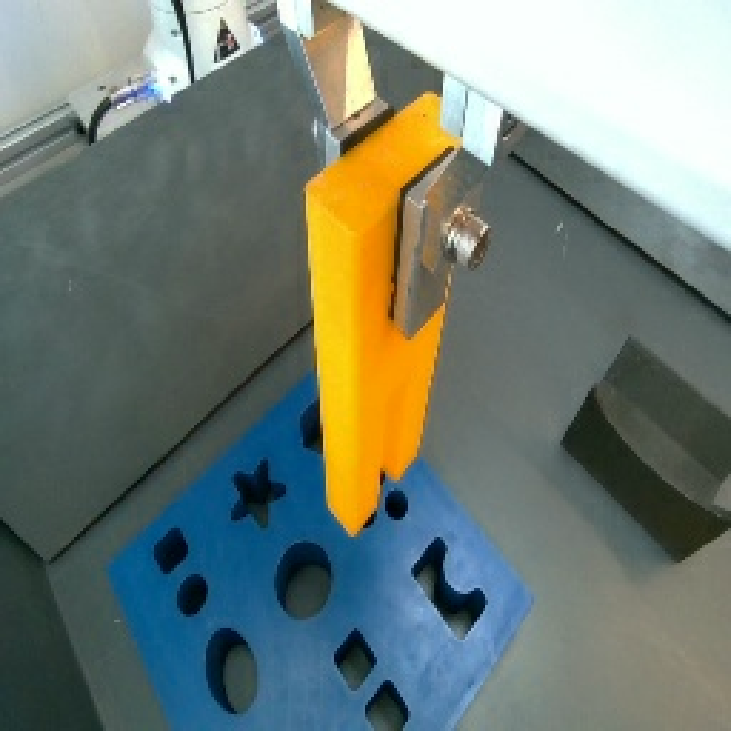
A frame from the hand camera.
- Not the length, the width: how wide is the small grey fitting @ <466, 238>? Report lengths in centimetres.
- 1.2 cm
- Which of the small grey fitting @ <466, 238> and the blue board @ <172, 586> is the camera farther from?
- The blue board
